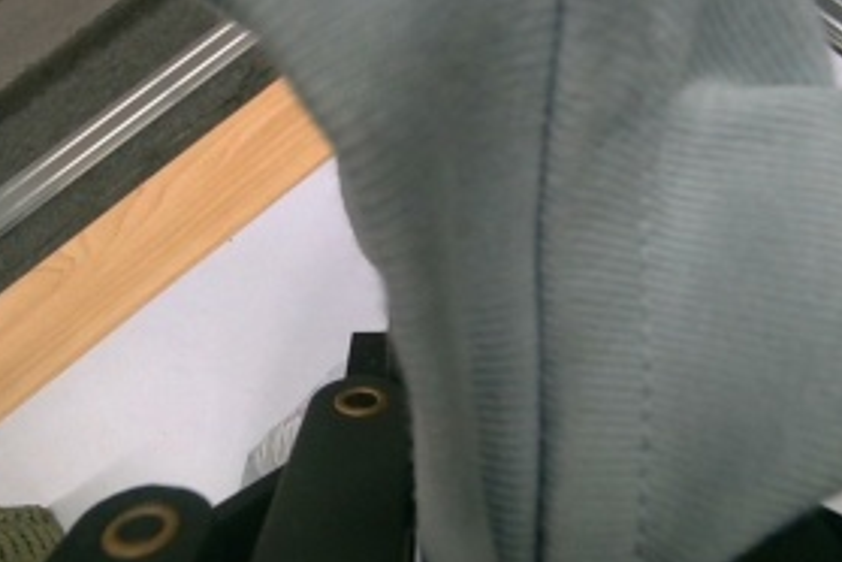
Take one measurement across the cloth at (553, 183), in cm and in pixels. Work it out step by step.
Actual size ≈ 4.6 cm
Opposite edges: (375, 265), (826, 60)
Apparent size = √((826 − 375)² + (265 − 60)²) = 495 px
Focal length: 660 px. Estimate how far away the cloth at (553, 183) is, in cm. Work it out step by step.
Depth = focal length × actual size / apparent size = 660 × 4.6 / 495 = 6.1 cm
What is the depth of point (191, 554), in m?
0.061
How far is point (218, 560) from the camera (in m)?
0.067
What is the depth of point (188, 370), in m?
0.429
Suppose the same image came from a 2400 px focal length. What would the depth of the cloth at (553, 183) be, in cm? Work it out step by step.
Depth = focal length × actual size / apparent size = 2400 × 4.6 / 495 = 22.3 cm
